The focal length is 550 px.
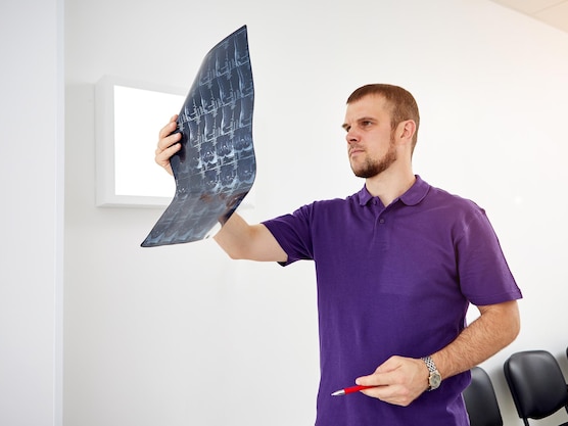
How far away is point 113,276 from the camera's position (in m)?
1.93

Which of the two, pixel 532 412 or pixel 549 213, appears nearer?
pixel 532 412

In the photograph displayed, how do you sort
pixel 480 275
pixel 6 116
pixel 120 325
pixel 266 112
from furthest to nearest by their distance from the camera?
pixel 266 112, pixel 120 325, pixel 480 275, pixel 6 116

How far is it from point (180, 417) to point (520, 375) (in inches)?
82.9

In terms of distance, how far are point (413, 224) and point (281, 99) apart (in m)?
1.06

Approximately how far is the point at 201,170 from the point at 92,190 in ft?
3.59

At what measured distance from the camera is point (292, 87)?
2.48 m

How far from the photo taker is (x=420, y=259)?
153 centimetres

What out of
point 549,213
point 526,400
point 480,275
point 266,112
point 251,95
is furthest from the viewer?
point 549,213

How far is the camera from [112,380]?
190cm

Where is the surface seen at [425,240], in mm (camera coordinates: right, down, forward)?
(403, 78, 1558)

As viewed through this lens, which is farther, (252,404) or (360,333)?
(252,404)

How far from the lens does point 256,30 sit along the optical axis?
93.0 inches

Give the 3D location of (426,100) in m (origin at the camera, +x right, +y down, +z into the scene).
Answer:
(0.80, -0.63, 3.08)

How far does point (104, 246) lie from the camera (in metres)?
1.92

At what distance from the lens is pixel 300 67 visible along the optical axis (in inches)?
98.9

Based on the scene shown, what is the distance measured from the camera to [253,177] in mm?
800

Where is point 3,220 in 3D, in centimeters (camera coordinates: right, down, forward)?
(-51, 1, 102)

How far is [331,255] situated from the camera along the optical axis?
1.66 meters

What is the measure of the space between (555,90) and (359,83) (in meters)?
1.99

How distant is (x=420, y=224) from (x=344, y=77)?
1.30 metres

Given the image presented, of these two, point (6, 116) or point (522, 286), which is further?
point (522, 286)

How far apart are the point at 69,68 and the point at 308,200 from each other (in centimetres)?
113
